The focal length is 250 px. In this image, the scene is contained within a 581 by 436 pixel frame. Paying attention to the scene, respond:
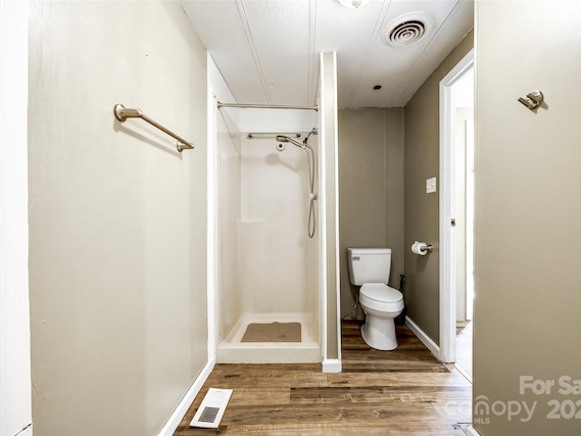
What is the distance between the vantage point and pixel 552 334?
776mm

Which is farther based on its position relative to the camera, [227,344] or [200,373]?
[227,344]

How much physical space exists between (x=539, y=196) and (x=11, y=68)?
144cm

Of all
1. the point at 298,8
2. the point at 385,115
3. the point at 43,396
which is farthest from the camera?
the point at 385,115

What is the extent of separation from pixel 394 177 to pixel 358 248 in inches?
32.6

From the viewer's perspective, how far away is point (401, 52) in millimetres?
1703

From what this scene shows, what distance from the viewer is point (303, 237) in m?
2.71

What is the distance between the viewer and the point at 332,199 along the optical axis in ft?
5.65

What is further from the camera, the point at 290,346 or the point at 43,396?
the point at 290,346

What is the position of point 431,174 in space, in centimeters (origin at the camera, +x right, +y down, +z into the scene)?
(114, -35, 200)

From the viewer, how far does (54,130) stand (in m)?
0.68

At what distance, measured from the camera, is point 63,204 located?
0.70 metres

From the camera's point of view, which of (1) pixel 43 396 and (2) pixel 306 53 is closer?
(1) pixel 43 396

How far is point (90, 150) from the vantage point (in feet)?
2.61

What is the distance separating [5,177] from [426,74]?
2.45 meters

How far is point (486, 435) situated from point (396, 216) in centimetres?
181

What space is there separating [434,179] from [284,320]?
6.30 feet

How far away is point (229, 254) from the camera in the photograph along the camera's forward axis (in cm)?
226

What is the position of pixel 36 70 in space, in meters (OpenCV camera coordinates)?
(-0.61, -0.35, 0.63)

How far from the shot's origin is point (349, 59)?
1796 mm

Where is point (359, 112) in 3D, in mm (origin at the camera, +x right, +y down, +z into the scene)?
(732, -1099, 2612)

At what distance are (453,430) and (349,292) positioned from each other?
4.58 ft

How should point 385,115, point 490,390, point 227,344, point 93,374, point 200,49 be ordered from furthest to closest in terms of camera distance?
1. point 385,115
2. point 227,344
3. point 200,49
4. point 490,390
5. point 93,374
